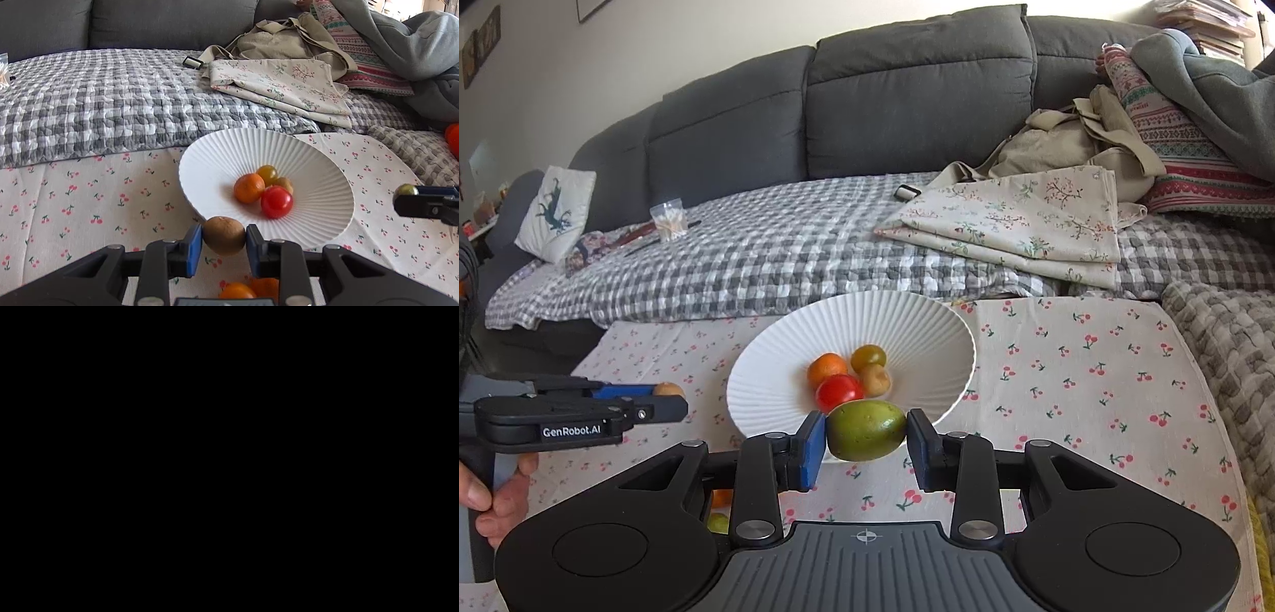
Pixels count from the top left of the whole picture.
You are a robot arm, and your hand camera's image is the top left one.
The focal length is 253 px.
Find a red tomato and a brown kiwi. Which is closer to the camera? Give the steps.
Red tomato: pixel (277, 202), depth ≈ 27.5 cm
Brown kiwi: pixel (224, 235), depth ≈ 13.9 cm
Compare the depths: 13.9 < 27.5
Closer: brown kiwi
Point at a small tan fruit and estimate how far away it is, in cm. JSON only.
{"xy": [283, 184], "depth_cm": 30.1}
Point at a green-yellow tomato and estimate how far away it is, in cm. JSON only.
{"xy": [267, 173], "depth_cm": 31.6}
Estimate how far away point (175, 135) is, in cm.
37.1
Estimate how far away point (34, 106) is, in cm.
31.0
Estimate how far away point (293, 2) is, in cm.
81.2
